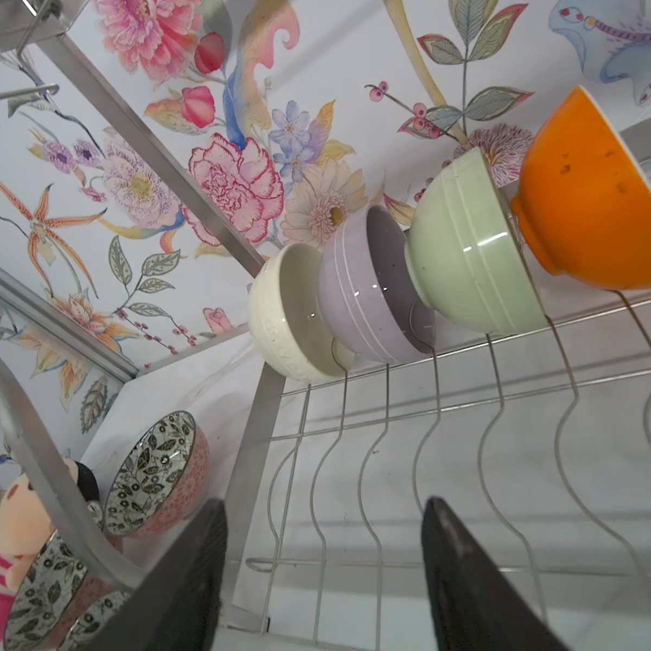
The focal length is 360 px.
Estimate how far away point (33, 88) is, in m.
0.41
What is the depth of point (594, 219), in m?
0.18
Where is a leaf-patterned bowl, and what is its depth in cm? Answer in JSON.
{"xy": [158, 482], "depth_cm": 40.3}
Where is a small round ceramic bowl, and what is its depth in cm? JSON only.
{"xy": [368, 297], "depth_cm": 22.6}
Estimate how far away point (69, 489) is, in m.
0.18
